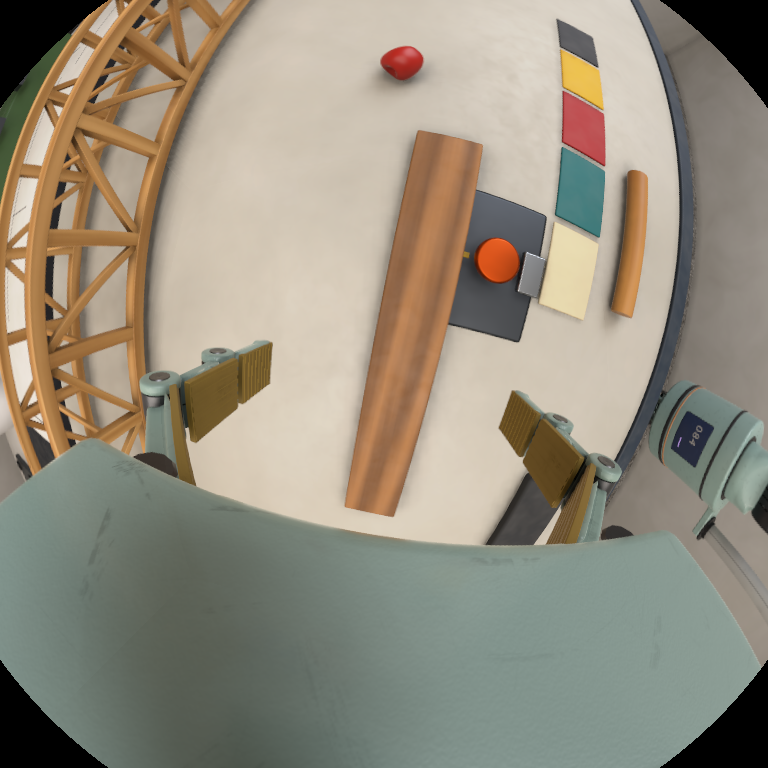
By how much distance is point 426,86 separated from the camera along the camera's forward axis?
251 millimetres

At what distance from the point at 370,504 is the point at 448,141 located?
56.6 centimetres

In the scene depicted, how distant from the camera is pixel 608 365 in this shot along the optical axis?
38.2 cm

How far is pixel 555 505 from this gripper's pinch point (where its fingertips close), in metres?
0.132

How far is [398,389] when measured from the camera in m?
0.387

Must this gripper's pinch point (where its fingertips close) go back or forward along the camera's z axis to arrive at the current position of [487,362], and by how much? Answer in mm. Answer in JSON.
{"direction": "forward", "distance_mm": 191}

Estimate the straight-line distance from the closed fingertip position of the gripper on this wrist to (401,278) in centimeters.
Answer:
19.4

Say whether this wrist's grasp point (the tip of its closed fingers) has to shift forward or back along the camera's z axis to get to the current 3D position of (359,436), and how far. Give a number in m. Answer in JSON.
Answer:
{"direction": "forward", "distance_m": 0.216}

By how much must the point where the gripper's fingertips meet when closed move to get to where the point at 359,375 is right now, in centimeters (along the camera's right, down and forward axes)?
(-3.9, -1.4, 20.3)

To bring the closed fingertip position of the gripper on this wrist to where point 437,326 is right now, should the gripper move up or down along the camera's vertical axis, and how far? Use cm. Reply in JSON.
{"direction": "up", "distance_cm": 7.5}

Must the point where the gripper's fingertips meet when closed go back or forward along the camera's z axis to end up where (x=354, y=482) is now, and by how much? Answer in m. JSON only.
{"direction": "forward", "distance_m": 0.245}

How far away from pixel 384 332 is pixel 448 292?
97mm

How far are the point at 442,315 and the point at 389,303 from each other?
2.72 inches

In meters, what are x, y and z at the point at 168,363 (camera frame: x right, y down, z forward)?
(-0.385, -0.037, 0.407)

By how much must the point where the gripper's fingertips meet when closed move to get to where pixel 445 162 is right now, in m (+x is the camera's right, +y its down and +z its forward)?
(0.075, -0.286, 0.083)

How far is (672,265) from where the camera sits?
1.012ft

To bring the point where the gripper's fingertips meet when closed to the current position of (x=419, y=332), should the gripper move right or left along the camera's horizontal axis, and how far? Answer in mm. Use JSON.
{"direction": "right", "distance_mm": 41}

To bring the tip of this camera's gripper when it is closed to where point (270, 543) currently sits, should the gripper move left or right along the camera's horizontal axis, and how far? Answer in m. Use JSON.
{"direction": "left", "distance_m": 0.017}

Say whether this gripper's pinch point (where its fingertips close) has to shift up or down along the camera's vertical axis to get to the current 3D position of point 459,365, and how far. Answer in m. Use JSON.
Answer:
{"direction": "up", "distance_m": 0.028}

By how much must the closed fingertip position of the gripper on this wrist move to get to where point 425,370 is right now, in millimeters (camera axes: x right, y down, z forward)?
(51, -20, 175)
